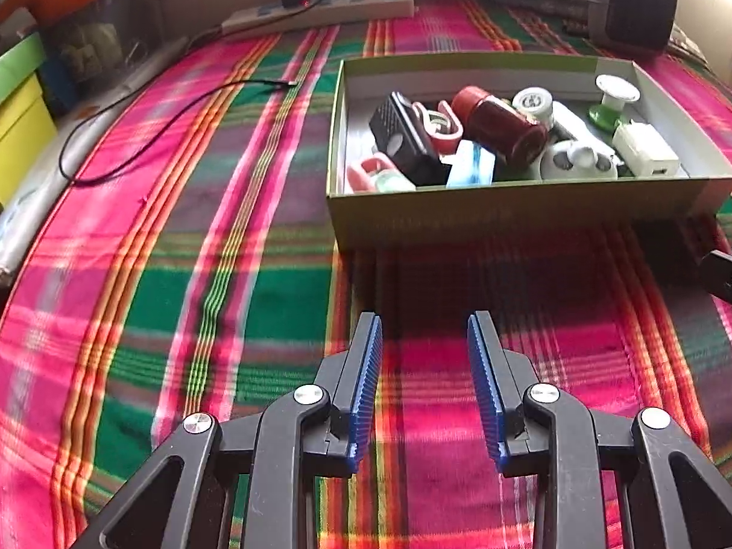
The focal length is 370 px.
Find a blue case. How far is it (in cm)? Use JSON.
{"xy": [471, 168], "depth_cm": 19.0}
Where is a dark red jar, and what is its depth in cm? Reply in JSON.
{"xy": [501, 122], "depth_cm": 19.6}
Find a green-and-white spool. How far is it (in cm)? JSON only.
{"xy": [615, 98], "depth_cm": 22.6}
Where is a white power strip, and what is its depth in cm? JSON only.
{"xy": [320, 11], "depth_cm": 39.8}
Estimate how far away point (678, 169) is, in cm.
22.1
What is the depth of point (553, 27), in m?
0.424
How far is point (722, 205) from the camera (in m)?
0.186
